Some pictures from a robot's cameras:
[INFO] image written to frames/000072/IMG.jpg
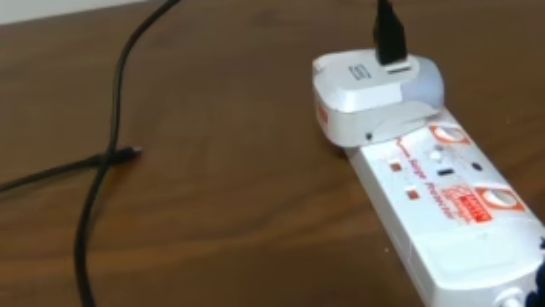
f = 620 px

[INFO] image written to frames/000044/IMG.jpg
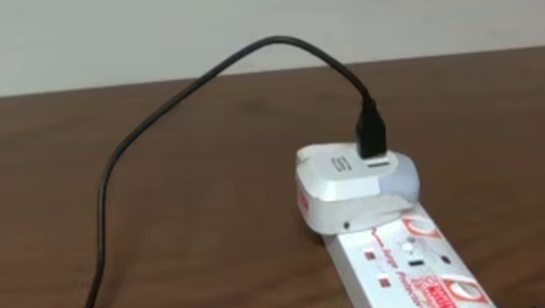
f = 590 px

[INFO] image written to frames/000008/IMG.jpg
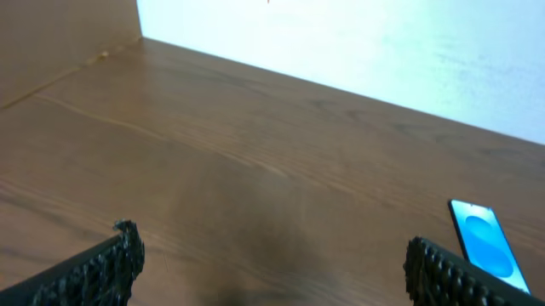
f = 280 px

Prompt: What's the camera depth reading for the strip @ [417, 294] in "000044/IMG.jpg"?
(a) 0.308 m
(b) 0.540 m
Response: a

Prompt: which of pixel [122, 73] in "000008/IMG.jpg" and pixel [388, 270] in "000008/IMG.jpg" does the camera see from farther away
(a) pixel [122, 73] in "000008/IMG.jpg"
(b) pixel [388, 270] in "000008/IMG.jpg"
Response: a

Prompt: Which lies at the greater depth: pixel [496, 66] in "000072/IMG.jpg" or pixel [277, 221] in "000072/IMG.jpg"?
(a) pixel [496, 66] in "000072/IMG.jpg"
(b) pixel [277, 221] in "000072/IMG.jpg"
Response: a

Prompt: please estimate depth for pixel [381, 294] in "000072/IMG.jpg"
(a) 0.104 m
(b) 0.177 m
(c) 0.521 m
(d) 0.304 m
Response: d

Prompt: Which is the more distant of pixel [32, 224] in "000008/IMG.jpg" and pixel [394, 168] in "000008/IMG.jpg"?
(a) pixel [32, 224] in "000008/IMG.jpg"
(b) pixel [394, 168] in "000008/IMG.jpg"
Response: b

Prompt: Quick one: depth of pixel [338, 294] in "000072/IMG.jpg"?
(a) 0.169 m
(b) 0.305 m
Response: b

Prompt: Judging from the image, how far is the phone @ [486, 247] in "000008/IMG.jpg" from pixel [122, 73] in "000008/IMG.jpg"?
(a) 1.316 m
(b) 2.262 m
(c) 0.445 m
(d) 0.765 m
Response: d

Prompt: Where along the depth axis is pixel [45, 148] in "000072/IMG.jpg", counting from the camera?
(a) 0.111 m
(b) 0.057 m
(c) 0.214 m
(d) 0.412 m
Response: d

